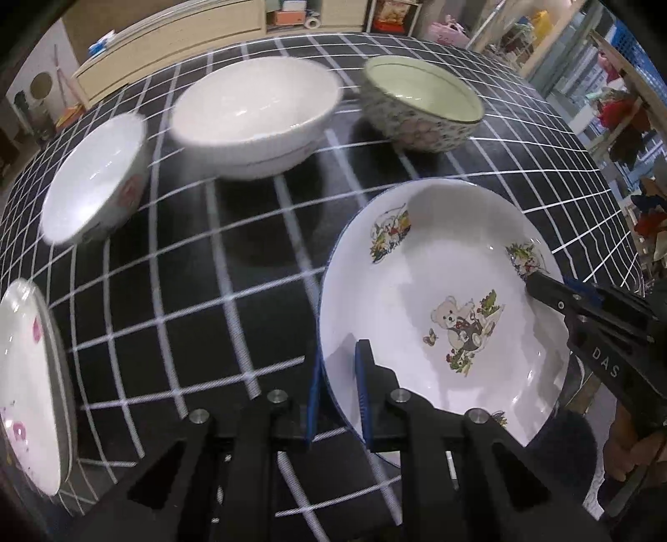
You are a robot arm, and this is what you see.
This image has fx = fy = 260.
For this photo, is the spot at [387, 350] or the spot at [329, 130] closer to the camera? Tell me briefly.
Pretty sure it's the spot at [387, 350].

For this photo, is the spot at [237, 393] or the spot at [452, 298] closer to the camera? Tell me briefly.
Pretty sure it's the spot at [237, 393].

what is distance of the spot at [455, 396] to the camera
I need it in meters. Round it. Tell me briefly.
Looks like 0.13 meters.

